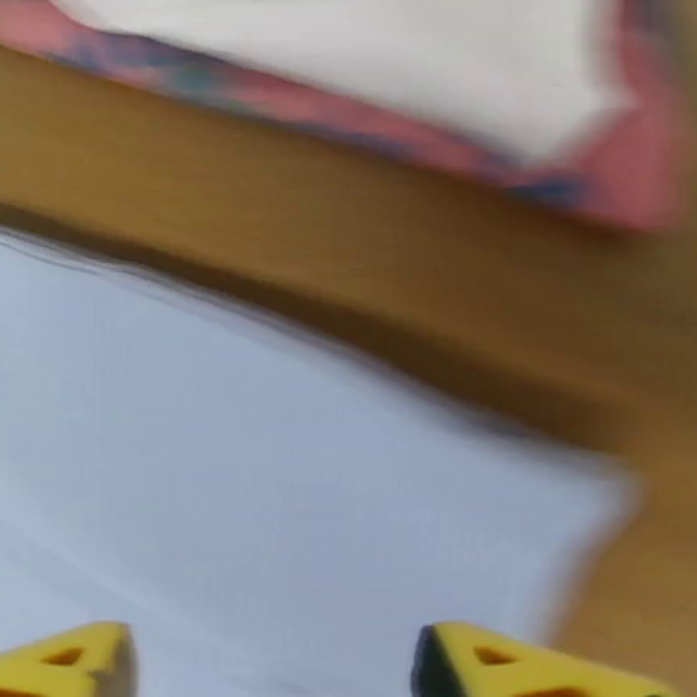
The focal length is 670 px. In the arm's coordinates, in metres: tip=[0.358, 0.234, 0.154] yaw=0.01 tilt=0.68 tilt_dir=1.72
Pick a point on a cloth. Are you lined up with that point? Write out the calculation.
Cloth: at (54, 438)
Spot straight below the gripper: (347, 516)
Offset right in the picture ~ -0.115 m
Offset up in the picture ~ 0.027 m
Picture right, in the arm's axes = (cos(yaw), sin(yaw)) = (cos(0.01), sin(0.01)) = (1.000, 0.010)
Picture up, in the arm's axes = (-sin(yaw), cos(yaw)) = (-0.010, 1.000)
Move = offset right * picture right + offset up * picture up = -0.115 * (1.000, 0.010) + 0.027 * (-0.010, 1.000) = (-0.115, 0.026) m
Goal = tip + move = (0.358, 0.234) + (-0.115, 0.026) = (0.243, 0.260) m
Distance to move = sqrt((-0.115)**2 + 0.026**2) = 0.118 m
Lined up (within 0.02 m)? 0.118 >= 0.02, so no
